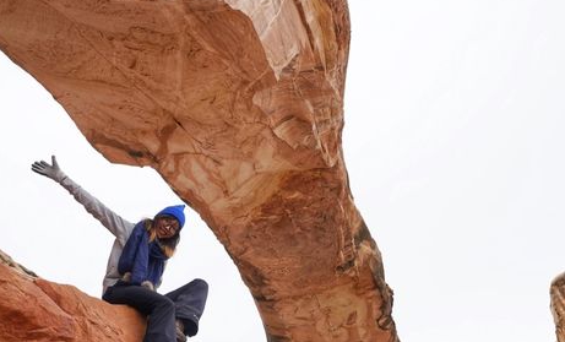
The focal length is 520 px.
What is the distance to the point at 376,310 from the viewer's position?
677cm

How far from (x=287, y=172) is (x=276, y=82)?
1.19 metres

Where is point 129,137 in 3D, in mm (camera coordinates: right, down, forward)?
(-1511, -327, 5145)

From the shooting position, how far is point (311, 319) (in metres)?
6.62

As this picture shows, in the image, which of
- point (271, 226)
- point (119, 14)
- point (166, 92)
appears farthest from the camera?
point (271, 226)

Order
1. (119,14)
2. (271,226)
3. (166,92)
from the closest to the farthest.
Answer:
(119,14)
(166,92)
(271,226)

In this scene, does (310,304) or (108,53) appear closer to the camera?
(108,53)

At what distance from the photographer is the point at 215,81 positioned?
4.54m

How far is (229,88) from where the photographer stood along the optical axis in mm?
4614

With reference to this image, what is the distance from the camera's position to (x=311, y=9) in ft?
16.0

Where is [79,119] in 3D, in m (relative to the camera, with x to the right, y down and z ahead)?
(-1.97, -0.50, 5.06)

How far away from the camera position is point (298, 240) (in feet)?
19.6

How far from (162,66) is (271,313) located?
362 centimetres

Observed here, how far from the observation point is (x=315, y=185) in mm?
5666

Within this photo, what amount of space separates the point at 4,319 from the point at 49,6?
230 centimetres

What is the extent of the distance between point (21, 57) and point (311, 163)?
287 centimetres

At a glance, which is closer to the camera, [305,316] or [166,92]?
[166,92]

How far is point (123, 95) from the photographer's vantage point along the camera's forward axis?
185 inches

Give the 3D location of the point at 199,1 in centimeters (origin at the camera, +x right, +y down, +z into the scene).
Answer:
(-60, -121, 373)

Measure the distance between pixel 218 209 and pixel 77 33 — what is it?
226 centimetres

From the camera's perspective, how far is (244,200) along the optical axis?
5544mm

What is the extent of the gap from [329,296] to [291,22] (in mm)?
3496

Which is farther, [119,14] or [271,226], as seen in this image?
[271,226]
